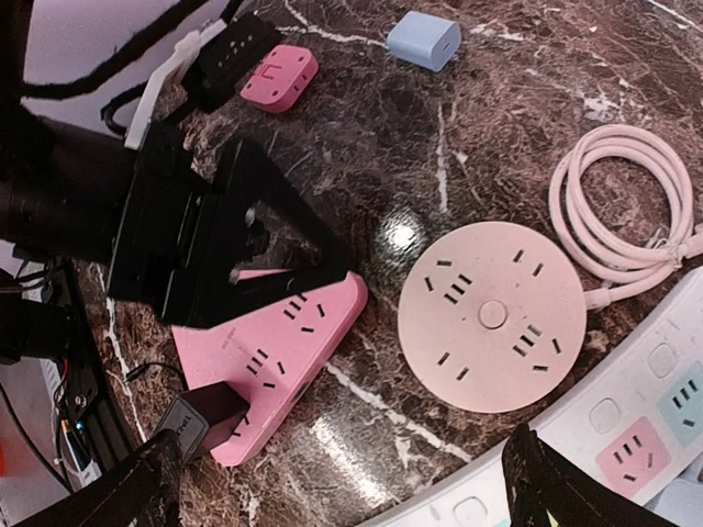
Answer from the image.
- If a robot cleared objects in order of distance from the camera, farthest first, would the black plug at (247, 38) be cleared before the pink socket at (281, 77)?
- No.
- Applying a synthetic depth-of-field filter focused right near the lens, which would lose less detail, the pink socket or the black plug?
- The black plug.
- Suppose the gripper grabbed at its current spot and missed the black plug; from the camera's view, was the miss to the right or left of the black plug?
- Right.
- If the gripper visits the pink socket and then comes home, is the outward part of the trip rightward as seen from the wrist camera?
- No.
